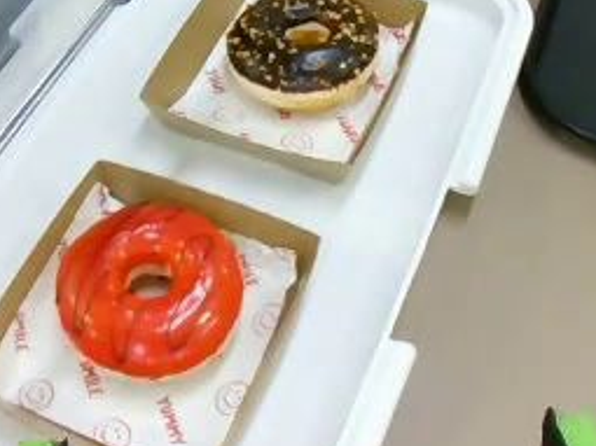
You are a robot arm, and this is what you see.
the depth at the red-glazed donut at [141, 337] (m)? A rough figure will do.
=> 0.39 metres
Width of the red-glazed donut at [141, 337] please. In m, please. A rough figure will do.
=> 0.09 metres
